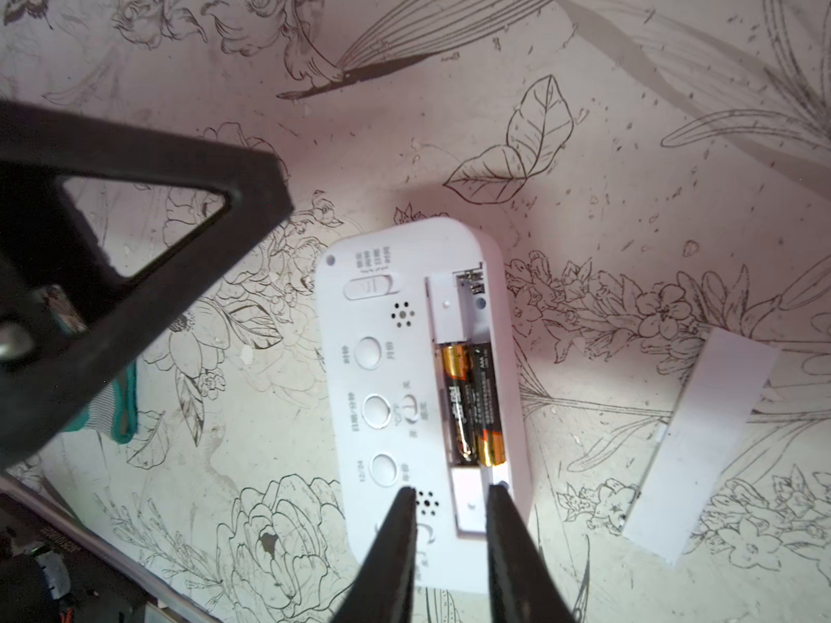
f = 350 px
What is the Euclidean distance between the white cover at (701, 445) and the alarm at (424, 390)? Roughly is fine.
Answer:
12 cm.
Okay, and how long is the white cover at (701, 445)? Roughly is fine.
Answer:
10 cm.
